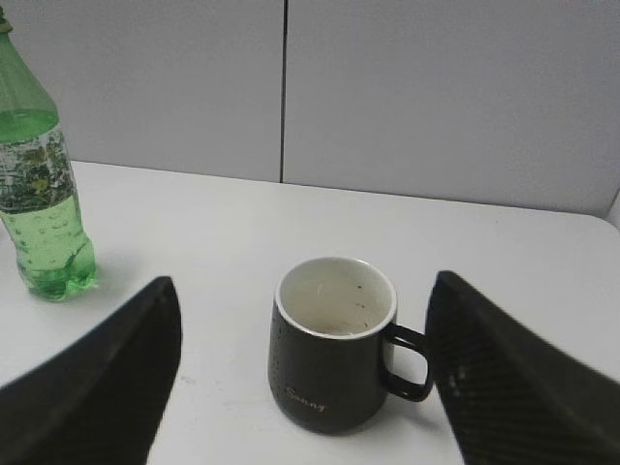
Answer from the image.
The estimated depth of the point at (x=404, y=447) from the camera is 316 millimetres.
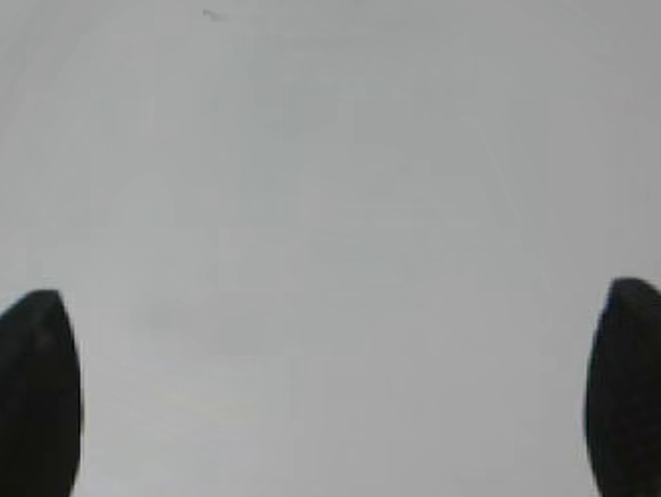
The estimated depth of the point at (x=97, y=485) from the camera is 332 millimetres.
